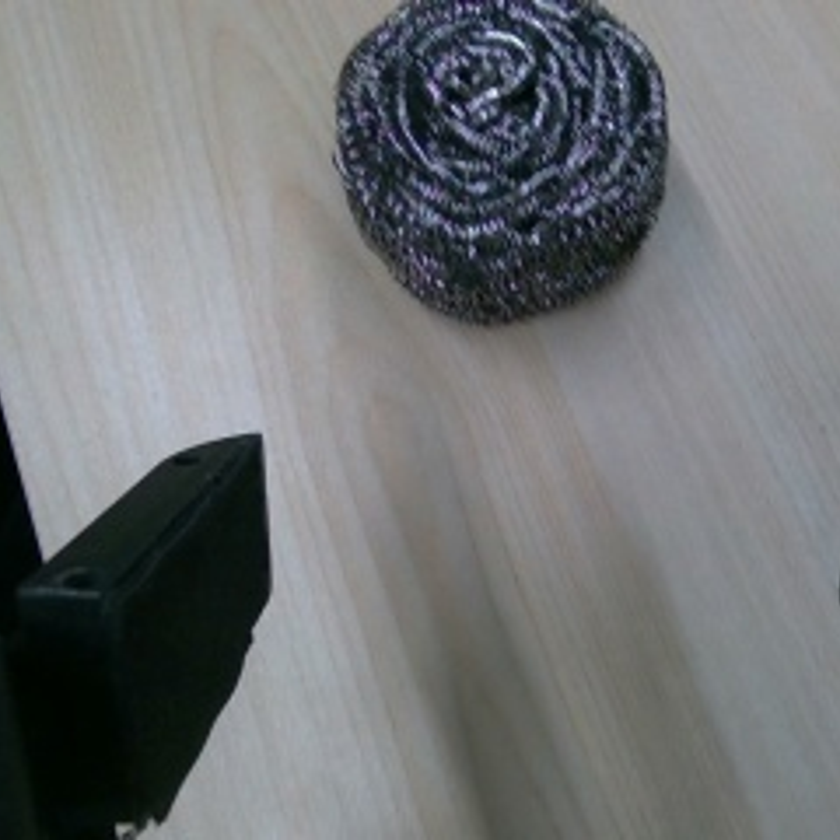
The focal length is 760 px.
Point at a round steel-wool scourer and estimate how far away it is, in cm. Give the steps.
Location: (502, 159)
Endpoints: (337, 161), (663, 161)
Size in the image = 663 − 337 = 326 px
Physical size ≈ 5.4 cm
Depth = focal length × physical size ÷ size in the image = 760 × 5.4 ÷ 326 = 12.6 cm
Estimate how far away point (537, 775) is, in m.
0.136
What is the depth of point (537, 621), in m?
0.142
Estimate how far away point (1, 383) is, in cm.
15.5
